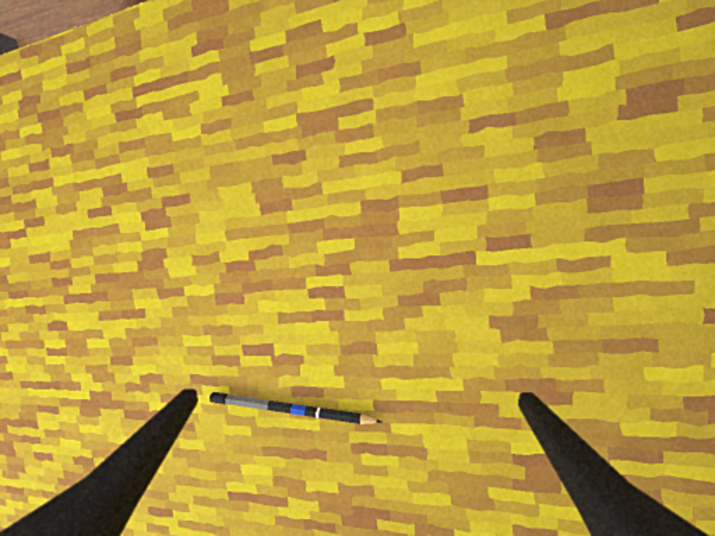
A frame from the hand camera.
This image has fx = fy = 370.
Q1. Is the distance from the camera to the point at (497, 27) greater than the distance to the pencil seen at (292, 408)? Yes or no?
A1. No.

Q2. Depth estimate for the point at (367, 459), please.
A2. 28.3 cm.

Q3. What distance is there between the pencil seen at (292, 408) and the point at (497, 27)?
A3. 30.1 cm.

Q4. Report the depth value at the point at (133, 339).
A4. 34.0 cm.

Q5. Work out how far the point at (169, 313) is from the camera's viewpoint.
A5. 32.5 cm.

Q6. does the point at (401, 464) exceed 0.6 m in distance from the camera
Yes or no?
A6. No.

